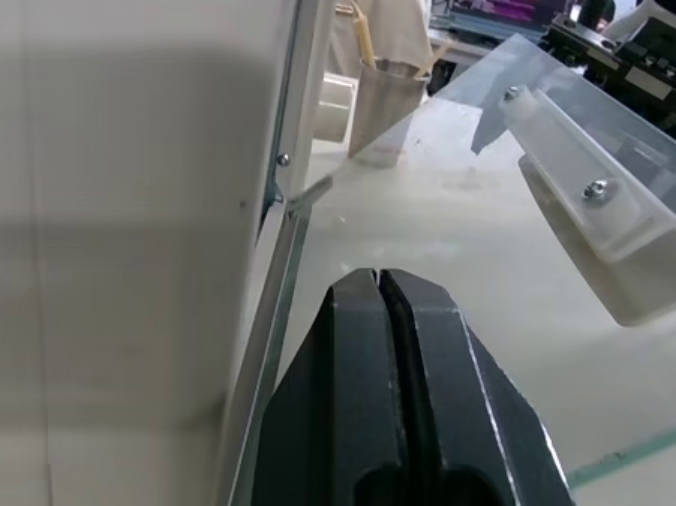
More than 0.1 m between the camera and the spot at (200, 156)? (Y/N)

N

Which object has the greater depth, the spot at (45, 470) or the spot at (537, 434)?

the spot at (45, 470)

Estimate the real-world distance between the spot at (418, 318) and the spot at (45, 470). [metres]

0.065 m

